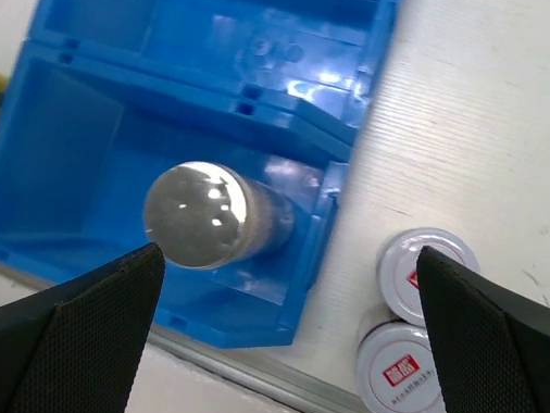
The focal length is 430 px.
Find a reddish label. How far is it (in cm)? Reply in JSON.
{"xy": [407, 365], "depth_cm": 25.7}
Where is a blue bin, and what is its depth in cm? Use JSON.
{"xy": [235, 54], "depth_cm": 38.6}
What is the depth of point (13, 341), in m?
0.075
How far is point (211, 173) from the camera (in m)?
0.224
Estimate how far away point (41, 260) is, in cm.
28.5
